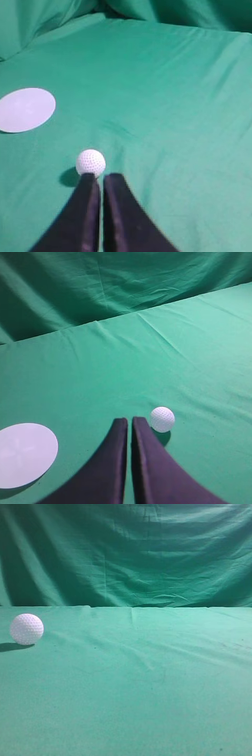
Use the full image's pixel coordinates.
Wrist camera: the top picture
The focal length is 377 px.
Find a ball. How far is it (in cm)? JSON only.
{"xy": [90, 161], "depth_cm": 48.5}
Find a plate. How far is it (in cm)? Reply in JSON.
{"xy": [23, 110], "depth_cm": 67.7}
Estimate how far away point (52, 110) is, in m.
0.66
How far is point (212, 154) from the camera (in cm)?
50.3
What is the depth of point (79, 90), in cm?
71.9
